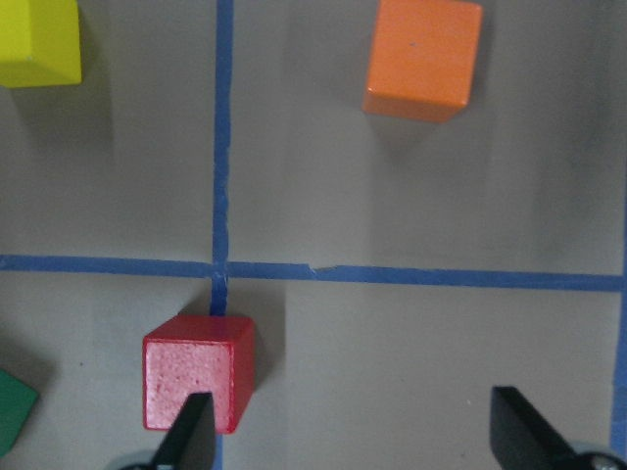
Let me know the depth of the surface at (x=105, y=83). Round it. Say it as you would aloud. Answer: Twenty-seven centimetres
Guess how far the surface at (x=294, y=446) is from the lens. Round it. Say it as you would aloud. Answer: Twenty-eight centimetres
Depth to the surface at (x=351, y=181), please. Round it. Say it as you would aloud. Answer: Twenty-seven centimetres
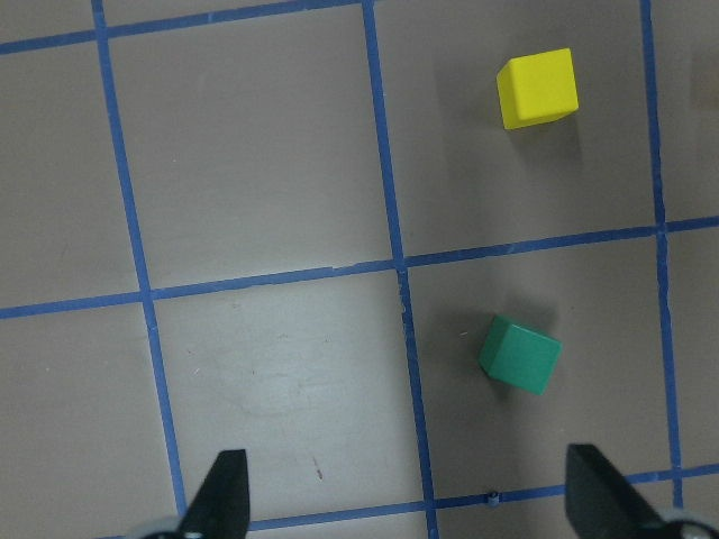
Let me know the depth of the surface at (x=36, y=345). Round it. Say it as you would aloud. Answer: Forty-nine centimetres
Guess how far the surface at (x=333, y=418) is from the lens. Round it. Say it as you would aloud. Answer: Fifty centimetres
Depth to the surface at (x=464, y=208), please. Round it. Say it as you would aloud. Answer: Forty-eight centimetres
